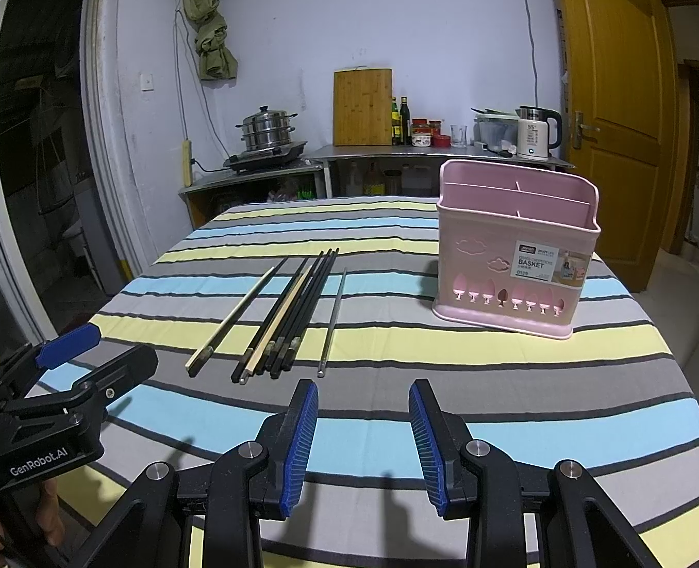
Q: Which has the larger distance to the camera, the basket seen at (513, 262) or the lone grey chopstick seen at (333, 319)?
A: lone grey chopstick
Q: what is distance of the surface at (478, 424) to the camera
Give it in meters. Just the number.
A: 0.187
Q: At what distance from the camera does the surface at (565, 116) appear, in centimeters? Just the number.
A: 109.4
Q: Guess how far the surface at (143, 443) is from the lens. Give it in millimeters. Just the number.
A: 192
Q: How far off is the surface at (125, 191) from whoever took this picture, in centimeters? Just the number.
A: 107.8
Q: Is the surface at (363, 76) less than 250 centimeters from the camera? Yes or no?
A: Yes.
